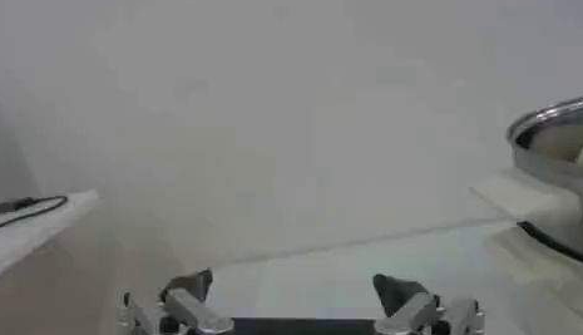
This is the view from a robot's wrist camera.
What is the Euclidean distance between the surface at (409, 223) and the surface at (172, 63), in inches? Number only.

18.8

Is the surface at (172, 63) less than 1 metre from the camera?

Yes

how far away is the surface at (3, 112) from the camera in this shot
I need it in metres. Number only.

0.736

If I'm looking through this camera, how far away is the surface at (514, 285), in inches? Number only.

20.5

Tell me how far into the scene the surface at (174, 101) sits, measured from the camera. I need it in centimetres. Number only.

69.4

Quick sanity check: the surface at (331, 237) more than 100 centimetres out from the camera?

No

